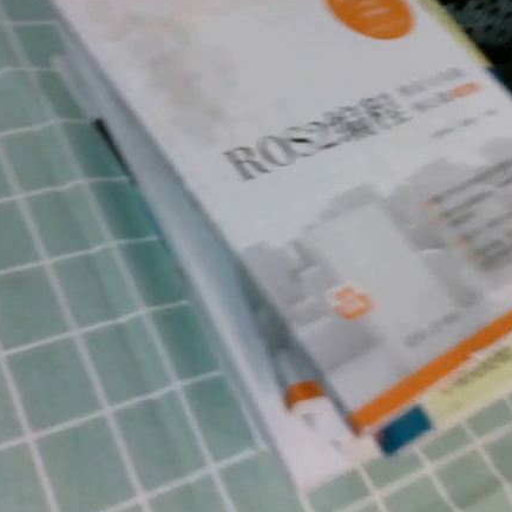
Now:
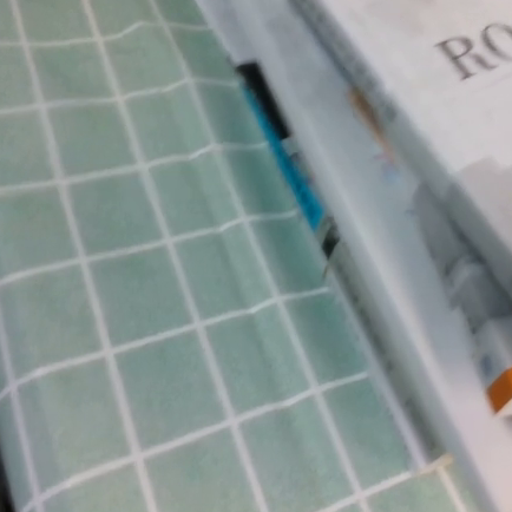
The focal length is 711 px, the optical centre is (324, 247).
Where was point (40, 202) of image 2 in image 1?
out of view
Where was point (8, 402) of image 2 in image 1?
out of view
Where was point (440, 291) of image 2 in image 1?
[248, 320]
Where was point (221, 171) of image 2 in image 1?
[94, 201]
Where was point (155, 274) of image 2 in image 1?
[33, 290]
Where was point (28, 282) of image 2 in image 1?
out of view
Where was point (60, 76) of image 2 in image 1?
out of view
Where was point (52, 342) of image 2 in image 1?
out of view
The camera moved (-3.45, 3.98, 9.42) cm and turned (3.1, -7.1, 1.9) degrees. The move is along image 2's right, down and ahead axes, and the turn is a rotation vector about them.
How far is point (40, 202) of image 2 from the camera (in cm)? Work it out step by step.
Same point in image 1: out of view, so can't triangulate
Depth ≈ 34.4 cm
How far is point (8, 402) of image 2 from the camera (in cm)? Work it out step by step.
Same point in image 1: out of view, so can't triangulate
Depth ≈ 29.5 cm
